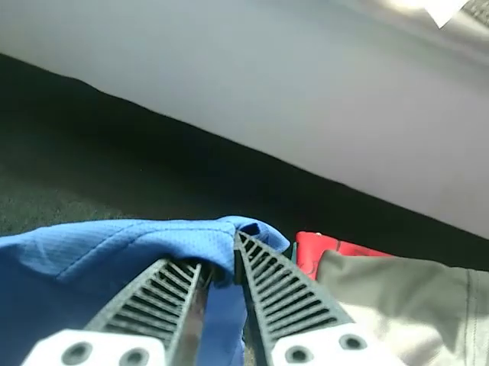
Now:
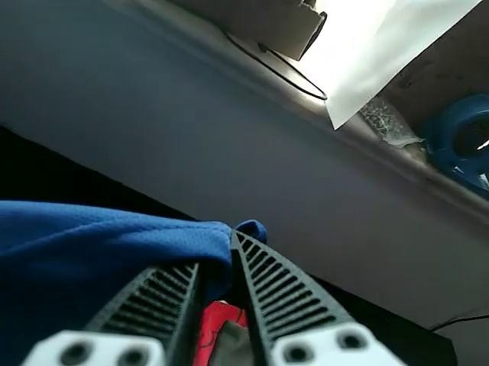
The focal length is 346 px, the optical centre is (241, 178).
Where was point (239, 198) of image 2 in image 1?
[322, 131]
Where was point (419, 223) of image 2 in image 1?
out of view
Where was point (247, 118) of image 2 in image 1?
[329, 35]
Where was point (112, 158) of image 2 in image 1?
[189, 102]
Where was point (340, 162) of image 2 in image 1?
[442, 74]
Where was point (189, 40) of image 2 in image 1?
out of view
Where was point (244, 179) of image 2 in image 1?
[327, 109]
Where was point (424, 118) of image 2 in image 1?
out of view
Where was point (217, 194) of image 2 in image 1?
[297, 129]
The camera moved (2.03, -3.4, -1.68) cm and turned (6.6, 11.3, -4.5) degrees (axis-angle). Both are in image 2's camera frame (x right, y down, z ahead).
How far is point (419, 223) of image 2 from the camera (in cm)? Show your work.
In image 1: out of view, so can't triangulate
Estimated depth ≈ 48.6 cm
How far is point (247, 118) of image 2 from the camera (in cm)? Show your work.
In image 1: (329, 35)
Lens distortion: small
Without the rotation = (329, 35) rotated by (-6.6, -11.3, 4.5) degrees = (266, 88)
Disparity in y = 88 - 118 = -30 px
Pixels from centre = 88 - 178 = -90 px
Depth = (focal length · move down - pixels from centre · move ahead) / disparity = (346 · (-3.4) - (-90) · (-1.68)) / (-30) = (-1176.4 - 151.2) / (-30) = -1327.6 / (-30) = 44.3 cm
